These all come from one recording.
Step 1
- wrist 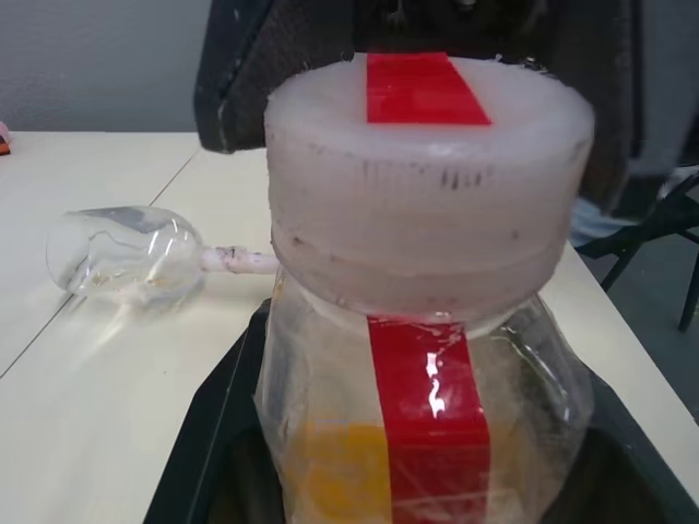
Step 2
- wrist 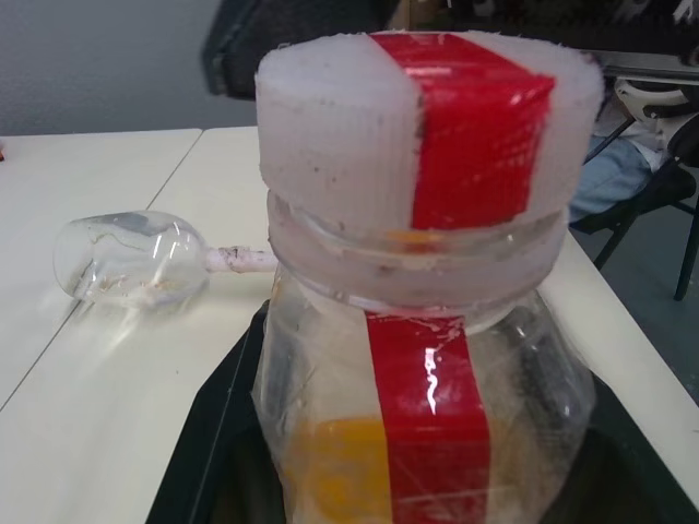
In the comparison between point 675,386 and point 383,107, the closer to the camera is point 383,107.
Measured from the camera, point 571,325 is 10.8 inches away.
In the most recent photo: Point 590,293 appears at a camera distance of 11.7 inches.
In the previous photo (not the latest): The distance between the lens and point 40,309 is 11.4 inches.
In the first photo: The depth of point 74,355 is 10.1 inches.
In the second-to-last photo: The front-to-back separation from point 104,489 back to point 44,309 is 3.8 inches.
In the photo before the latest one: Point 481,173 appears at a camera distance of 2.2 inches.
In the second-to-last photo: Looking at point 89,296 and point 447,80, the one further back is point 89,296.
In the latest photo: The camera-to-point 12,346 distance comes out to 10.9 inches.
